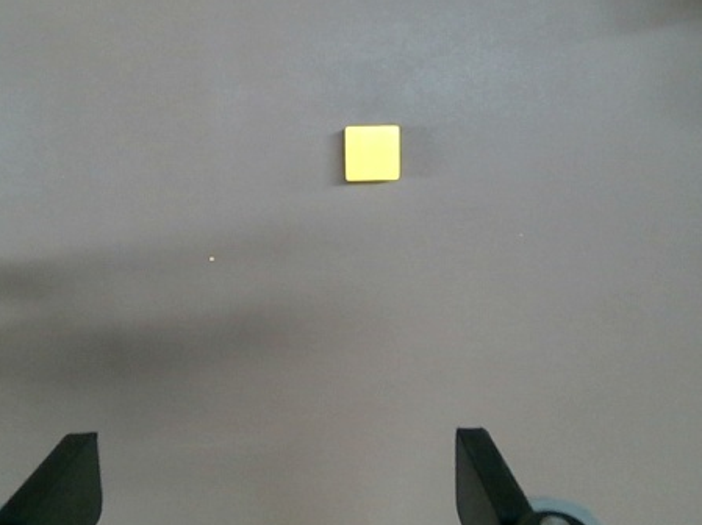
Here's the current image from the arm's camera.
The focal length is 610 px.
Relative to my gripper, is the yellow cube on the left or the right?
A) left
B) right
B

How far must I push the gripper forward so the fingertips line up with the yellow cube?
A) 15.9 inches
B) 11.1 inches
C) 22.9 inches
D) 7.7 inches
A

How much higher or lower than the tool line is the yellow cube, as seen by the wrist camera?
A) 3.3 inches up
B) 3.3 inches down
A

